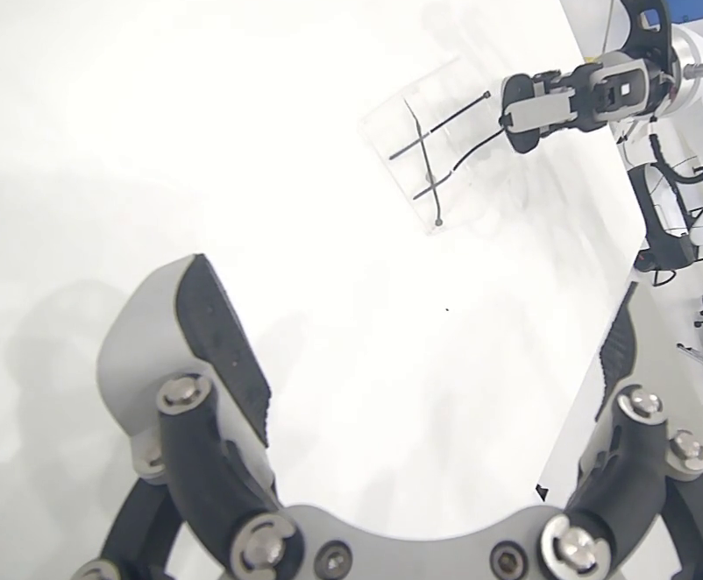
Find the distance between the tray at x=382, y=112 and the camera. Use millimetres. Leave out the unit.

278

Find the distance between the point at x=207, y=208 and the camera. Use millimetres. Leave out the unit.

185

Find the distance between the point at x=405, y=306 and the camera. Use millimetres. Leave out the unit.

250

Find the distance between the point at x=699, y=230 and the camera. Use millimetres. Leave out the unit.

2163

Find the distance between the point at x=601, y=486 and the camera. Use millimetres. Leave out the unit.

65

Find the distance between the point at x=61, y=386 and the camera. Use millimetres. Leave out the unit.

142

